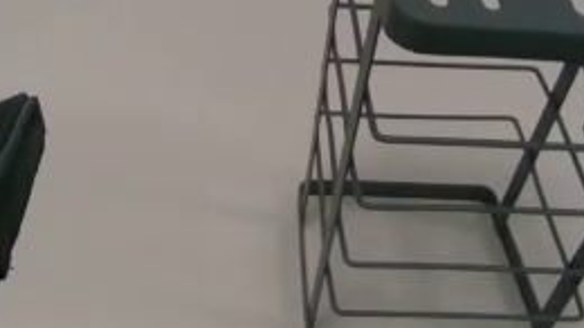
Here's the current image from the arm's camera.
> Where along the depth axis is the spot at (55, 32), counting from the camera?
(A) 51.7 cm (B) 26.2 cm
A
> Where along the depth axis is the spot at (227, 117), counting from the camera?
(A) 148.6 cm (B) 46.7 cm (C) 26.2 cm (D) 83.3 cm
B
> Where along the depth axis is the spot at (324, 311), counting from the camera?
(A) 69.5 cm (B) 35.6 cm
B
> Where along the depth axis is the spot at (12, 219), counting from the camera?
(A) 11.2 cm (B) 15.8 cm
A
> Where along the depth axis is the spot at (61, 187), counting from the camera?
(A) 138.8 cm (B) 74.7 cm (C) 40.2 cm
C
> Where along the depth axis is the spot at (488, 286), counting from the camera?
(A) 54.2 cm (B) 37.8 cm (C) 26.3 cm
B
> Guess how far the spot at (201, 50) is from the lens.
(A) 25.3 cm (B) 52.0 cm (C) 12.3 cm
B
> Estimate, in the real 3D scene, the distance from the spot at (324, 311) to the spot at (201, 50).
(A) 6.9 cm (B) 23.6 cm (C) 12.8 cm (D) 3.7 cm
B
